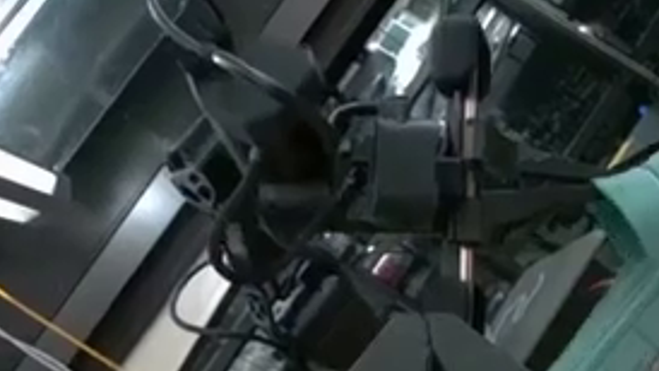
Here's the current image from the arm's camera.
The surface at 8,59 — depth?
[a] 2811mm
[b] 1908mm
a
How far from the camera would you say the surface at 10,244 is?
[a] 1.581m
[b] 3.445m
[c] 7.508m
b
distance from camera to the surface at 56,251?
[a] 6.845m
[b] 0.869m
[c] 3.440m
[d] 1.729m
c
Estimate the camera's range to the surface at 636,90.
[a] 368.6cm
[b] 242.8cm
a
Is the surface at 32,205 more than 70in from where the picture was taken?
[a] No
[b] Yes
b
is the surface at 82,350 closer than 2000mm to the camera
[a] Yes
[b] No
b
